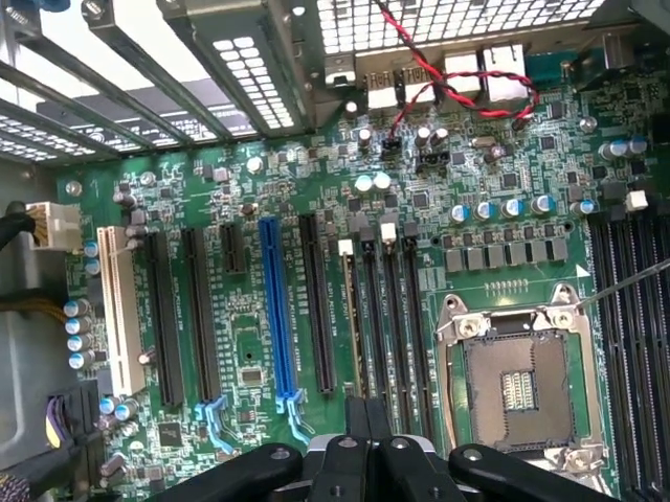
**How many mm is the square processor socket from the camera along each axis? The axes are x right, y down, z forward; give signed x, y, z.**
(92, 58, 206)

